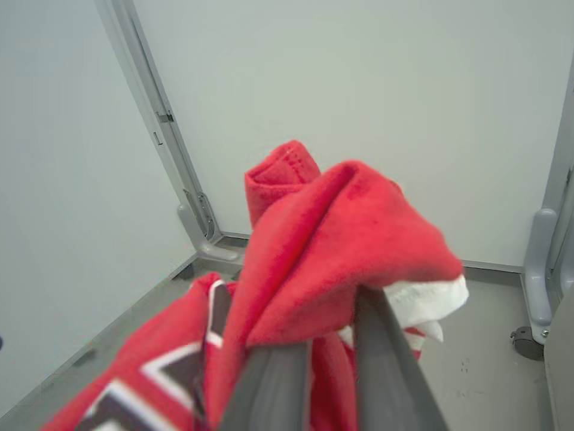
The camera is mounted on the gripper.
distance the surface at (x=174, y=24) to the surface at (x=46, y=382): 88.2 centimetres.
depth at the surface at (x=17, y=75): 59.1 centimetres.
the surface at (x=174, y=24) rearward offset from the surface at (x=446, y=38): 26.0 centimetres.
